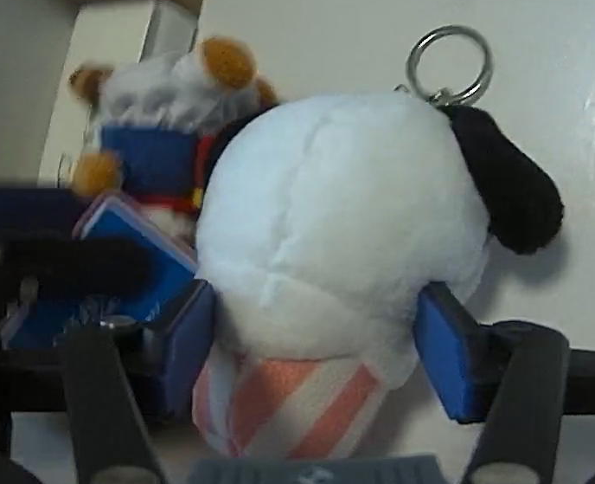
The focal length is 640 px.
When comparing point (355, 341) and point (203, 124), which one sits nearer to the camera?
point (355, 341)

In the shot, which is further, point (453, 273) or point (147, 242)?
point (147, 242)

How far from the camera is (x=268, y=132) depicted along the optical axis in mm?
153

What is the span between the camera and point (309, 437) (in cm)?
14.1

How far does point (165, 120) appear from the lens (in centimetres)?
19.9

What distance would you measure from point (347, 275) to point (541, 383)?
63 mm

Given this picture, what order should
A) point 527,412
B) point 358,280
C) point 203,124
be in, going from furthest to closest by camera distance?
1. point 203,124
2. point 358,280
3. point 527,412

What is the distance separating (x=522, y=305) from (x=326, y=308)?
0.257 ft

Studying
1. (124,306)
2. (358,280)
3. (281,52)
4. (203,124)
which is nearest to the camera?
(358,280)

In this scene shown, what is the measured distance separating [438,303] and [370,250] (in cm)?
2.0

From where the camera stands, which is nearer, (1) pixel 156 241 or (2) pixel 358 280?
(2) pixel 358 280

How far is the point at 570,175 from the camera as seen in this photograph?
0.185 meters

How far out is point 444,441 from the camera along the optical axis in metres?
0.190

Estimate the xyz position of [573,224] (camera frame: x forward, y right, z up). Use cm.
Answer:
(18.3, 8.3, 0.3)

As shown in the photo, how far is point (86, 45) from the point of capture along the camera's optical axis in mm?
257

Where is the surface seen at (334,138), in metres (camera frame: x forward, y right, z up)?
(0.145, 0.008, 0.023)

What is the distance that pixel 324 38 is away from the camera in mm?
232

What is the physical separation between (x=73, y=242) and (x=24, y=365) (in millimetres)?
71

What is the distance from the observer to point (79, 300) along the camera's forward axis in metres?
0.160

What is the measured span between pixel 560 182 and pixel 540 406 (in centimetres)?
13.0

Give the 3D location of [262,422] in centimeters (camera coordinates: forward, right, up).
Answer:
(14.1, -0.8, -4.0)

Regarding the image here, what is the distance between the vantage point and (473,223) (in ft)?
0.519

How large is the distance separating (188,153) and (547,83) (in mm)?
117
